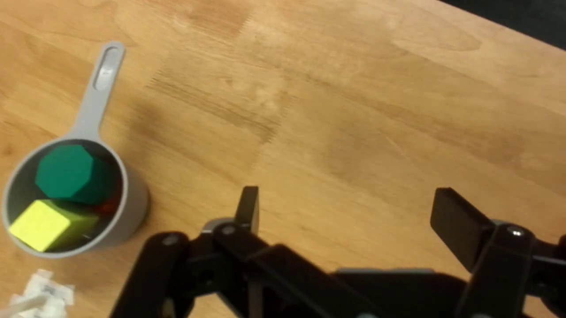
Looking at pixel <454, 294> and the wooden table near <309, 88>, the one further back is the wooden table near <309, 88>.
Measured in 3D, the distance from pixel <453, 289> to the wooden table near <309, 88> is 25 centimetres.
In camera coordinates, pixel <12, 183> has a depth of 23 centimetres.
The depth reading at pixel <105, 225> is 27 centimetres.
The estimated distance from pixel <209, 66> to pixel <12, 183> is 18 centimetres.
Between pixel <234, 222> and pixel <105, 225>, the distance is 19 centimetres.
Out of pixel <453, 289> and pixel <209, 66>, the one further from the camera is pixel <209, 66>.
